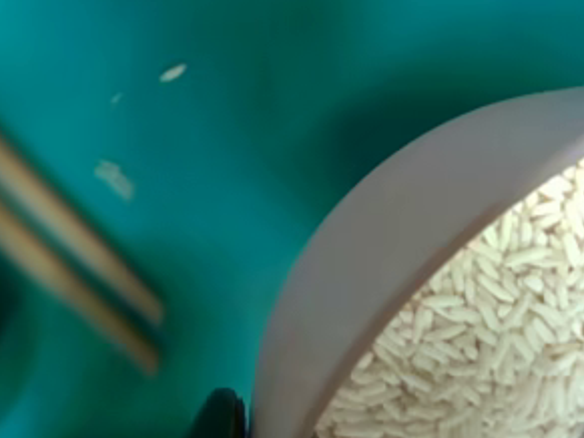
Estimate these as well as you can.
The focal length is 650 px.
**Question:** please estimate depth for the surface at (448, 53)
[mm] Digits only.
**Answer:** 156

**Question:** How far would I have to move to get from the bowl at (414, 240) to the surface at (448, 53) in a straight line? [mm] Digits only.
**Answer:** 94

**Question:** Can you tell if the bowl at (414, 240) is closer to the camera than the surface at (392, 73)?
**Answer:** yes

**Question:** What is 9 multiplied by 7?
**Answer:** 9 multiplied by 7 is 63.

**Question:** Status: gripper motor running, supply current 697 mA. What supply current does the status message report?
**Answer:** 697 mA

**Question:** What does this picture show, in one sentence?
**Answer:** It shows a close view of a bowl of white rice grains on a teal surface, with two thin wooden-looking sticks off to the left.

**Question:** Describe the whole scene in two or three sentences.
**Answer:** A pale greyish bowl filled with white rice grains sits at the lower right on a teal surface. On the left are two blurry, light brown sticks that look like chopsticks, with a few white bits scattered near them. A small dark object pokes in at the bottom edge.

